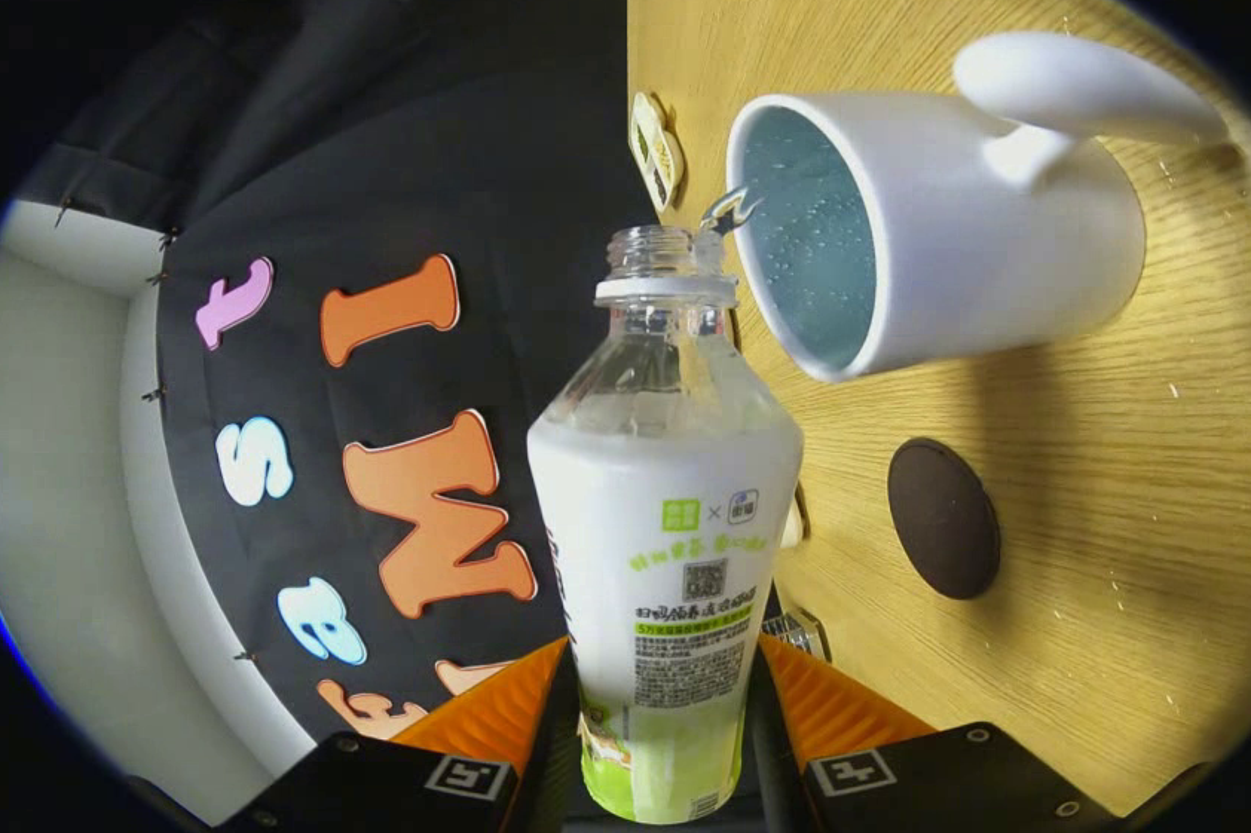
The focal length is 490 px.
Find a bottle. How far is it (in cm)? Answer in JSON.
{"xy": [667, 437], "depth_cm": 8.3}
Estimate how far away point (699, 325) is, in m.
0.097
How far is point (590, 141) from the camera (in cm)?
73.1
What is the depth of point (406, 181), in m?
0.709
